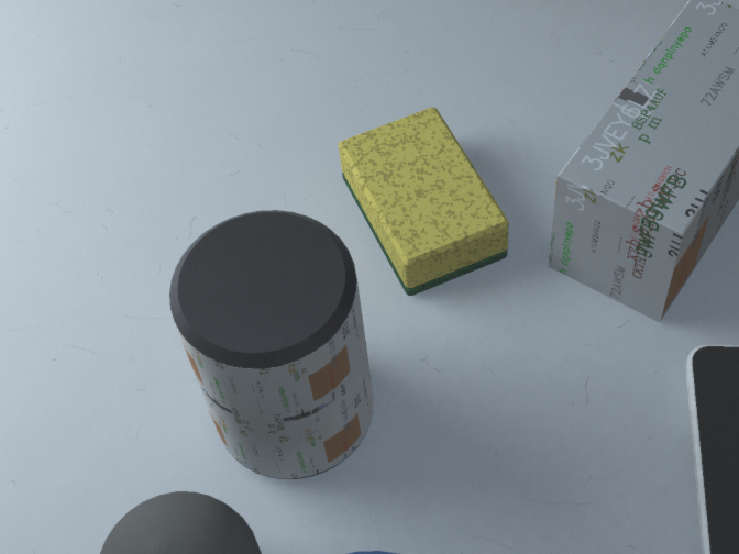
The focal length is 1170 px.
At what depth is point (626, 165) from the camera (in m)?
0.523

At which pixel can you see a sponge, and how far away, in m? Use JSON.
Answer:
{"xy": [423, 200], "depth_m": 0.574}

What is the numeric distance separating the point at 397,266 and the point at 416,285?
13mm

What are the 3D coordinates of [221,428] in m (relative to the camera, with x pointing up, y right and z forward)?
(-0.066, -0.064, 0.509)

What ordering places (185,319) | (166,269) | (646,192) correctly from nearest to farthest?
1. (185,319)
2. (646,192)
3. (166,269)

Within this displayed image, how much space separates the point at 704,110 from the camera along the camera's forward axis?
537 mm

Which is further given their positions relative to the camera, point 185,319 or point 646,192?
point 646,192

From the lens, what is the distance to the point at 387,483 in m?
0.525

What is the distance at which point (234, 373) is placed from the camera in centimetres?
44.6

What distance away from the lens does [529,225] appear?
1.963 feet

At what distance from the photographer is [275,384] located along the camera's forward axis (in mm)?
452

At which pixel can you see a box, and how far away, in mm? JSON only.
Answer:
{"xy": [674, 154], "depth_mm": 524}

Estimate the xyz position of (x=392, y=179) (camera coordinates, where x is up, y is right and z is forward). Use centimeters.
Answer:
(4.8, 1.1, 58.3)

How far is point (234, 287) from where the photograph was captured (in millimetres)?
456

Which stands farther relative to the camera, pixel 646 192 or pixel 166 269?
pixel 166 269

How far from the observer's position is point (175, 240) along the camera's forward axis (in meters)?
0.609

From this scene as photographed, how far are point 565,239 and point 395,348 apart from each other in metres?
0.096

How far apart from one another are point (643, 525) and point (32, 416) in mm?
286

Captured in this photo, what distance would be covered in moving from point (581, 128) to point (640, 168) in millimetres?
115

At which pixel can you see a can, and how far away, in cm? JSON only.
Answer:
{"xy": [276, 341], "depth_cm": 44.2}
